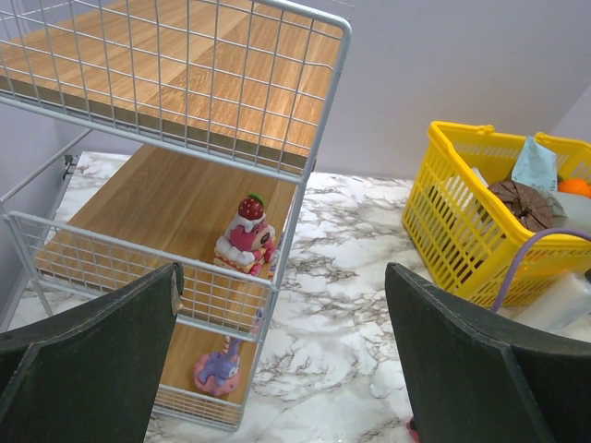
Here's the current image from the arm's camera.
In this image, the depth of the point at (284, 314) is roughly 60.2 centimetres.
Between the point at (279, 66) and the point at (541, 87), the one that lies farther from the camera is the point at (541, 87).
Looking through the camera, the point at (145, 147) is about 42.9 centimetres away.
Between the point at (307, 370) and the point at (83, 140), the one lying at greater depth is the point at (83, 140).
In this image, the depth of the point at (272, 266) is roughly 35.9 centimetres.
